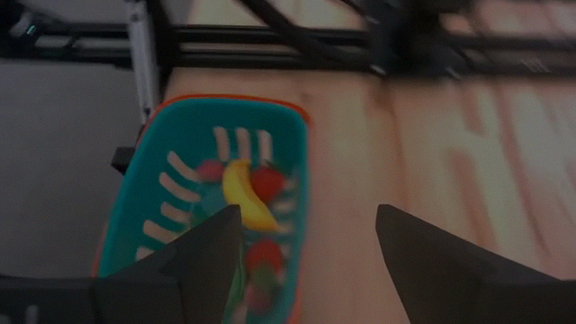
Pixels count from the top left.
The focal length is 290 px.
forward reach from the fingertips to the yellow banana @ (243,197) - 18.2 centimeters
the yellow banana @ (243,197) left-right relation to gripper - left
